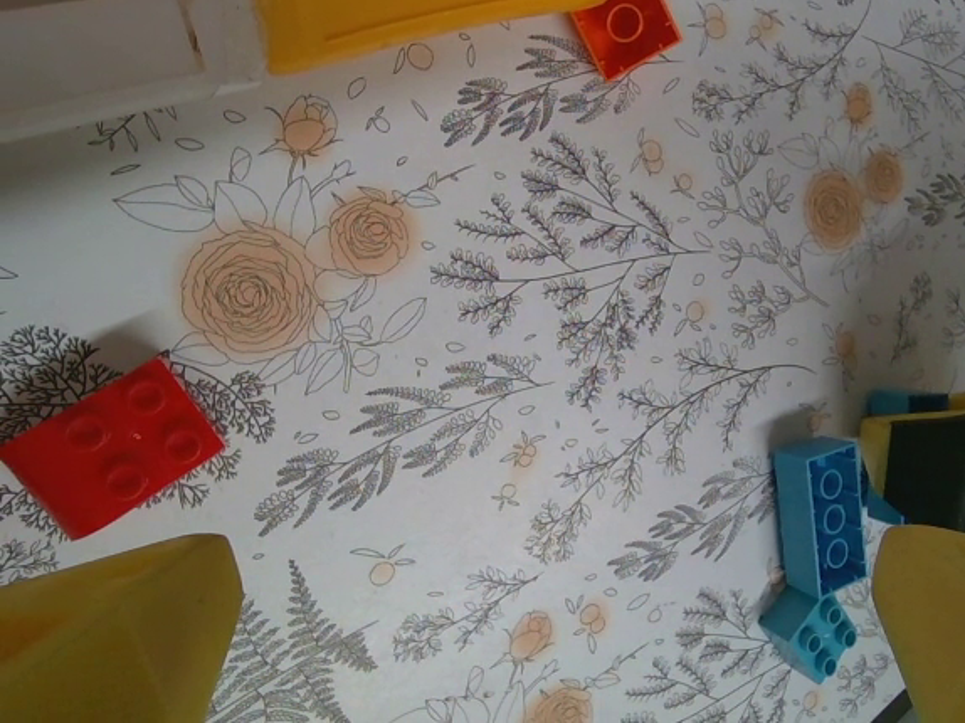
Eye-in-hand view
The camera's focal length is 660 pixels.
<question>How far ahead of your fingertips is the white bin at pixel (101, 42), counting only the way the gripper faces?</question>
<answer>9.4 cm</answer>
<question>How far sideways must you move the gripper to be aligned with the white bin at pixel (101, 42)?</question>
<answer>10.5 cm left</answer>
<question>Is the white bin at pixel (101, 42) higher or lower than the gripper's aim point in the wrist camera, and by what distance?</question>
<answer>6.4 cm up</answer>
